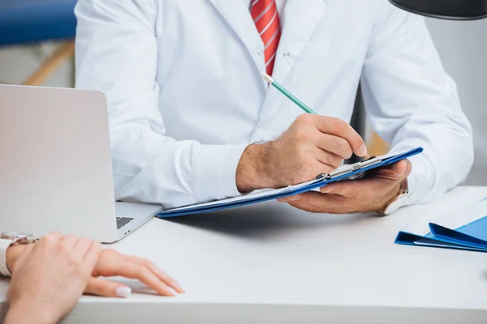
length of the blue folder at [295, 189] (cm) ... 29.4
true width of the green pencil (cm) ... 0.6
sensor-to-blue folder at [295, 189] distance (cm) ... 106.5
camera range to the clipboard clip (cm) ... 109.1
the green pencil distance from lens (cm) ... 116.2
